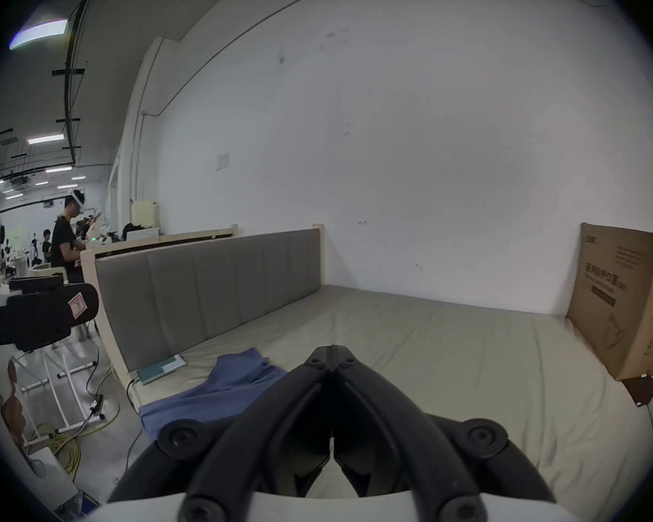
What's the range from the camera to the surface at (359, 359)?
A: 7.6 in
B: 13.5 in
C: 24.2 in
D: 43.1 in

C

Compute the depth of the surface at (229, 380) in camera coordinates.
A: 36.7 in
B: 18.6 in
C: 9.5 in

B

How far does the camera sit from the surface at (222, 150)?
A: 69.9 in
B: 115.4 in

A

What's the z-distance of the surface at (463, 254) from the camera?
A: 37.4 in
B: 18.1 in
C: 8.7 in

A

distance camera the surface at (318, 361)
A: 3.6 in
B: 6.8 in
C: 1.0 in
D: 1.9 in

A

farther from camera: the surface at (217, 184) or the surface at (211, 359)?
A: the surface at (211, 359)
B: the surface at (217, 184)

B

